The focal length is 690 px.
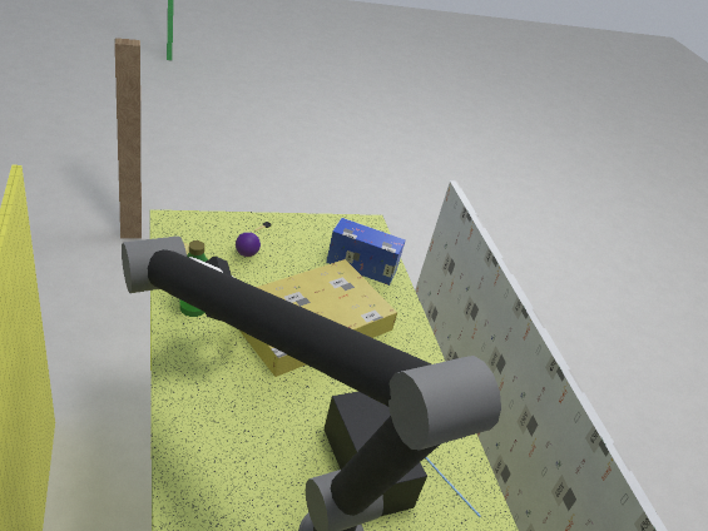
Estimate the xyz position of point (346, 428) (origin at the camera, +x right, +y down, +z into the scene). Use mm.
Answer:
(-12, 268, 1132)

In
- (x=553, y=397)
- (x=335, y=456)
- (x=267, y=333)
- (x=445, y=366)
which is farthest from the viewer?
(x=553, y=397)

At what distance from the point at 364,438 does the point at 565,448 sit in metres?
0.430

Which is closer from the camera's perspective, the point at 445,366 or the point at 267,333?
the point at 445,366

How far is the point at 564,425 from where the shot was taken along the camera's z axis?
1.309 m

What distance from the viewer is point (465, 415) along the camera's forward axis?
673 mm

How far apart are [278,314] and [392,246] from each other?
2.419 feet

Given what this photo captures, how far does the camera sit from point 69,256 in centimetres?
264.2

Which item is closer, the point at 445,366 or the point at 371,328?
the point at 445,366

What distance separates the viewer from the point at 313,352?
0.793 metres

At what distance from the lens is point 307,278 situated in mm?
1471

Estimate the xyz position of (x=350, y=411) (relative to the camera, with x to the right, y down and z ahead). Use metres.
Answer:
(-0.006, 0.246, 1.161)

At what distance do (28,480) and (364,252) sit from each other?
36.74 inches

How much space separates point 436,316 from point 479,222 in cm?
33.0

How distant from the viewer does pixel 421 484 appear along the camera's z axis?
3.605 feet

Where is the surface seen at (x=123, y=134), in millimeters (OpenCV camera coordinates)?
(-830, -471, 2492)

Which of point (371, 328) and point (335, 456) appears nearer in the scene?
point (335, 456)

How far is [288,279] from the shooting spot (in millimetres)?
1457

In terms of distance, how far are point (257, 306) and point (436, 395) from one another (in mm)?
298

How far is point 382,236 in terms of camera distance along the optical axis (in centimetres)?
157.6

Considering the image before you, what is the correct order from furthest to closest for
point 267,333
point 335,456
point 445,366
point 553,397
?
point 553,397, point 335,456, point 267,333, point 445,366

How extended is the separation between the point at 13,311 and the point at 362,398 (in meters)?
0.758

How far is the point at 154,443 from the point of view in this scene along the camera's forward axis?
3.767ft
